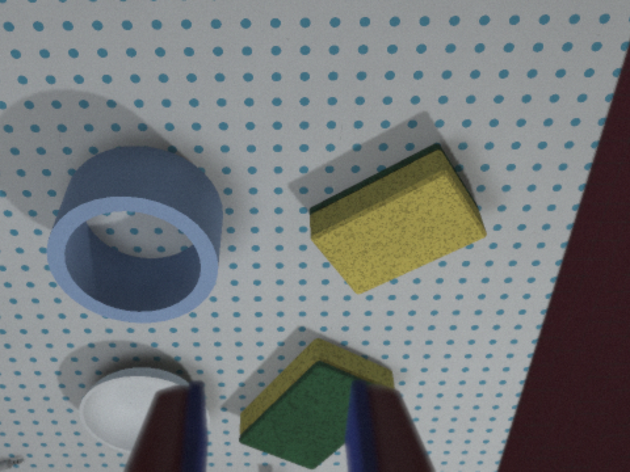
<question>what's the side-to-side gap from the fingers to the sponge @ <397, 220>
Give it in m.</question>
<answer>right 0.072</answer>
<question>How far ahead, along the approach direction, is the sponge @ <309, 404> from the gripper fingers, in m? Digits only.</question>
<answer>0.273</answer>
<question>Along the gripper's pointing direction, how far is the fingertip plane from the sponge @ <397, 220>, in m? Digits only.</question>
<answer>0.268</answer>
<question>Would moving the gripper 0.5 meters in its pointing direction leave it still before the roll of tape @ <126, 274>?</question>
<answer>Nope</answer>
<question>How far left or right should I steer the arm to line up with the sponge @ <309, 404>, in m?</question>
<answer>right 0.027</answer>
